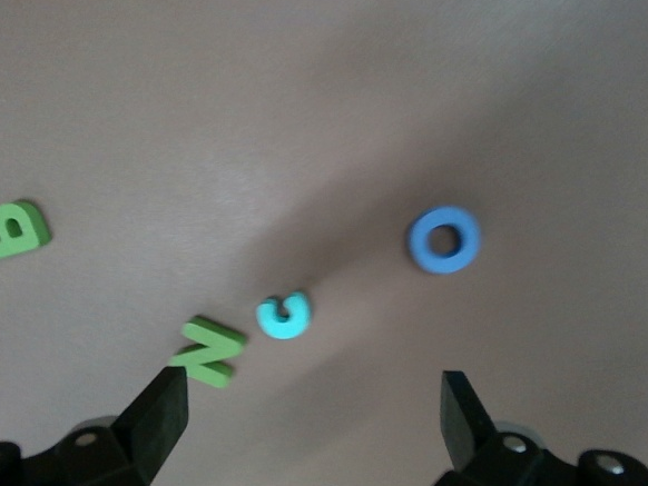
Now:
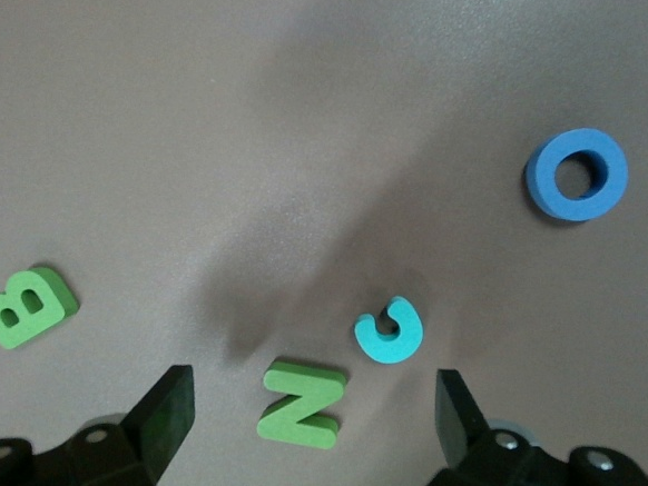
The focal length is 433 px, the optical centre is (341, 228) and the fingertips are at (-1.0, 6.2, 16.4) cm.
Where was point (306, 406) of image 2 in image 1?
[210, 354]
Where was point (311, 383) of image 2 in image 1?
[217, 338]
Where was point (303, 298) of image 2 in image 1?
[226, 276]
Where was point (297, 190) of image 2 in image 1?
[241, 196]
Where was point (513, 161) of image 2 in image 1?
[404, 217]
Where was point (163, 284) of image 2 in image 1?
[121, 238]
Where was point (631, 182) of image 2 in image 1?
[479, 254]
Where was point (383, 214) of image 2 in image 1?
[301, 229]
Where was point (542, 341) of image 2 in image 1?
[392, 349]
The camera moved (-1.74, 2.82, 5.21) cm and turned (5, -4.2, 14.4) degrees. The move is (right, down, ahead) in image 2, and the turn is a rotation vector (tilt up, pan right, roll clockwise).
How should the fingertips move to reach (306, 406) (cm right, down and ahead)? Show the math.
Same point in image 1: (210, 354)
Lens distortion: small
With the camera's turn undone = (210, 354) rotated by (-5, 4.2, -14.4) degrees = (280, 419)
Shift in x = 280 − 306 = -26 px
Pixels from centre = 280 − 341 = -61 px
Depth = (focal length × move right − pixels from centre × move ahead) ÷ shift = (433 × (-1.74) − (-61) × 5.21) ÷ (-26) = (-753.42 − (-317.81)) ÷ (-26) = -435.61 ÷ (-26) = 16.8 cm
Right of the camera = (x − centre x) × depth ÷ focal length = (306 − 341) × 16.8 ÷ 433 = -1.4 cm
Down from the camera = (y − centre y) × depth ÷ focal length = (406 − 228) × 16.8 ÷ 433 = 6.9 cm
From the fingertips = (right, down, depth) − fingertips = (-1.4, 6.9, 16.8) − (-1.0, 6.2, 16.4) = (-0.4, 0.7, 0.4) cm
Is that point where the fingertips would close? yes
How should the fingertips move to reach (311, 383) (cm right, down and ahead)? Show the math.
Same point in image 1: (217, 338)
Lens distortion: small
With the camera's turn undone = (217, 338) rotated by (-5, 4.2, -14.4) degrees = (283, 401)
Shift in x = 283 − 311 = -28 px
Pixels from centre = 283 − 341 = -58 px
Depth = (focal length × move right − pixels from centre × move ahead) ÷ shift = (433 × (-1.74) − (-58) × 5.21) ÷ (-28) = (-753.42 − (-302.18)) ÷ (-28) = -451.24 ÷ (-28) = 16.1 cm
Right of the camera = (x − centre x) × depth ÷ focal length = (311 − 341) × 16.1 ÷ 433 = -1.1 cm
Down from the camera = (y − centre y) × depth ÷ focal length = (383 − 228) × 16.1 ÷ 433 = 5.8 cm
From the fingertips = (right, down, depth) − fingertips = (-1.1, 5.8, 16.1) − (-1.0, 6.2, 16.4) = (-0.1, -0.4, -0.3) cm
Is that point where the fingertips would close? yes
